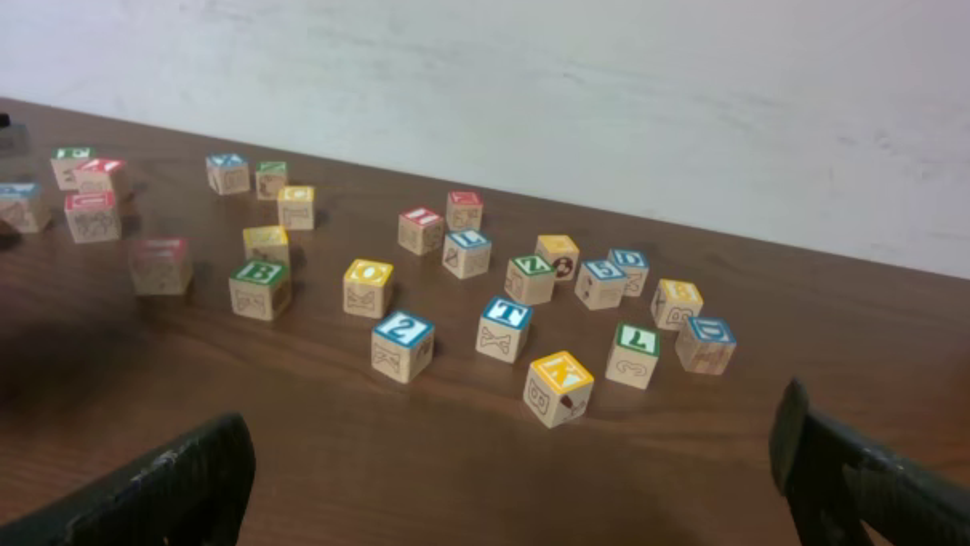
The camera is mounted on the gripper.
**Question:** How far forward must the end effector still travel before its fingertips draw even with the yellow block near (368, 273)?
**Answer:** about 27.0 cm

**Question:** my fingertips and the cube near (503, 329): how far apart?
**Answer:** about 25.5 cm

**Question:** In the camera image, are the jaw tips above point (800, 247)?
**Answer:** no

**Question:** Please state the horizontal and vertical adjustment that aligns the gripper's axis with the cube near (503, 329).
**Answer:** 0.4 cm left and 11.0 cm down

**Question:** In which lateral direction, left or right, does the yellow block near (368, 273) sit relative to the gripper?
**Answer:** left

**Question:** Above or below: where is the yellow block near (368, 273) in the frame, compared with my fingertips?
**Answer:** above

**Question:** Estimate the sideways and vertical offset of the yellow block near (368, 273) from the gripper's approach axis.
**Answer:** 10.2 cm left and 8.7 cm down

